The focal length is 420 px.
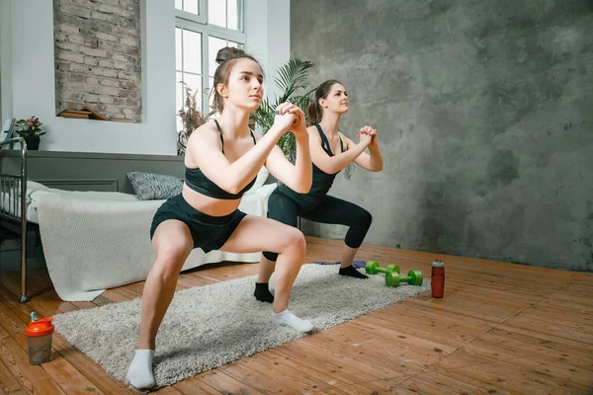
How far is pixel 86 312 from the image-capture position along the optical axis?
2.10 metres

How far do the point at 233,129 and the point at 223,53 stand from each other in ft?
1.10

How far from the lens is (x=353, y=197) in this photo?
4.70 meters

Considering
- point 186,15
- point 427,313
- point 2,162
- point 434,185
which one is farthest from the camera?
point 186,15

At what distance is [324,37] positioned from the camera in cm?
494

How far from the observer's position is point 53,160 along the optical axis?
11.5 feet

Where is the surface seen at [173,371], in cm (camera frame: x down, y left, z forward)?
(59, 42, 143)

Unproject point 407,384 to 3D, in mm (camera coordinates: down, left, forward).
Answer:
(611, -363, 1385)

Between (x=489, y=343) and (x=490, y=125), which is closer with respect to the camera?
(x=489, y=343)

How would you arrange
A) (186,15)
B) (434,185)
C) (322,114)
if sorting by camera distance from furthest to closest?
(186,15) > (434,185) > (322,114)

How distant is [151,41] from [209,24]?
1.07 metres

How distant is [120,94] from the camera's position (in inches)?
168

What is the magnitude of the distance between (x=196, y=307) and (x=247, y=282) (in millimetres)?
583

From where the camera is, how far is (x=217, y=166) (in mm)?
1420

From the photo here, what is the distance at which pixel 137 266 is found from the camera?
275 cm

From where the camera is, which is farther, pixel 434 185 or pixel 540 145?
pixel 434 185

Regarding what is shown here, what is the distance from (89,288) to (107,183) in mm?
1570

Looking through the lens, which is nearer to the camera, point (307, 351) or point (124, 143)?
point (307, 351)

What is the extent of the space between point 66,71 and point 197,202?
10.3 ft

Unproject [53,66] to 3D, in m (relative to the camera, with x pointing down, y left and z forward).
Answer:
(-1.14, 2.11, 3.68)

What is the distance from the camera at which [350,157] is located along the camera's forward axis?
2.38m

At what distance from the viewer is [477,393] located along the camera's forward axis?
1324mm

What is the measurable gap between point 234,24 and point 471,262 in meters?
4.07
